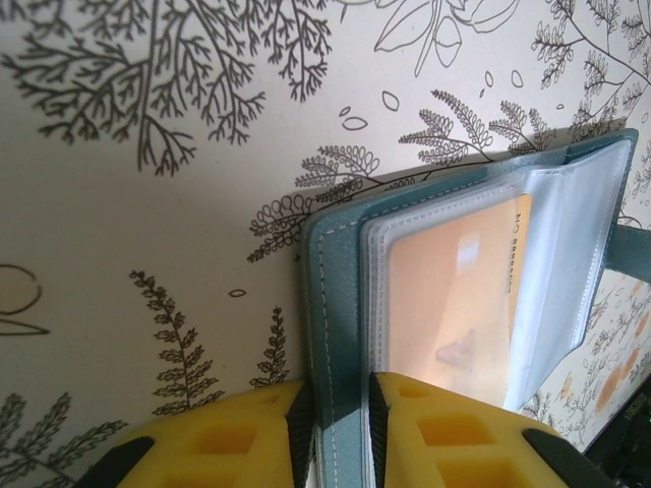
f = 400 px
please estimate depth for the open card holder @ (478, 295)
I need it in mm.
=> 109 mm
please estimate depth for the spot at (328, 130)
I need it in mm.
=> 74 mm
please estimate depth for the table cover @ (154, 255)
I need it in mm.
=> 62 mm
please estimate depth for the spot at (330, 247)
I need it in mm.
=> 77 mm
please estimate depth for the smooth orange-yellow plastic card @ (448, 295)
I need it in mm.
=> 100 mm
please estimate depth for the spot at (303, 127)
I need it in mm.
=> 71 mm
